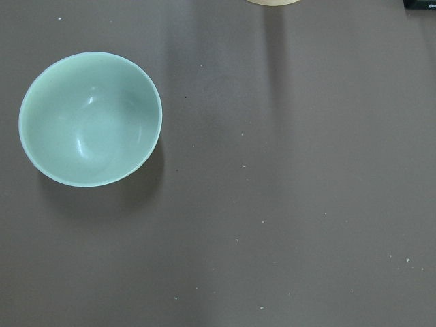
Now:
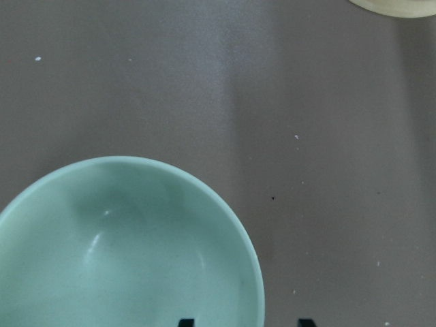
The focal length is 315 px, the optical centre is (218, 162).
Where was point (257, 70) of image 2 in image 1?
[182, 30]
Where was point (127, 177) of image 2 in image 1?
[102, 66]
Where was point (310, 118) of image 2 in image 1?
[209, 56]
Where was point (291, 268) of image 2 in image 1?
[192, 134]
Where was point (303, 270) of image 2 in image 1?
[199, 135]
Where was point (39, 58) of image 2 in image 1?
[60, 18]
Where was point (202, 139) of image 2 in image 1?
[148, 64]
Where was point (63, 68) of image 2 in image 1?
[73, 24]
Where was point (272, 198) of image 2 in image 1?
[185, 97]
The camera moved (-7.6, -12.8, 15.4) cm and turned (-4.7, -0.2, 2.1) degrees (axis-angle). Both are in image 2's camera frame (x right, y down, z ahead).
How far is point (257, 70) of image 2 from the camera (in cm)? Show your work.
In image 1: (182, 30)
Lens distortion: small
With the camera's turn undone = (182, 30) rotated by (4.7, 0.2, -2.1) degrees = (176, 0)
Parallax in x = 176 − 257 = -81 px
Pixels from centre = 176 − 218 = -42 px
Depth = (focal length × move right − pixels from centre × move ahead) / parallax = (315 × (-7.6) − (-42) × 15.4) / (-81) = (-2394 − (-646.8)) / (-81) = -1747.2 / (-81) = 21.6 cm
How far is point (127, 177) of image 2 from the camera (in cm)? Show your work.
In image 1: (102, 66)
Lens distortion: small
With the camera's turn undone = (102, 66) rotated by (4.7, 0.2, -2.1) degrees = (96, 42)
Parallax in y = 42 − 177 = -135 px
Pixels from centre = 42 − 162 = -120 px
Depth = (focal length × move down − pixels from centre × move ahead) / parallax = (315 × (-12.8) − (-120) × 15.4) / (-135) = (-4032 − (-1848)) / (-135) = -2184 / (-135) = 16.2 cm
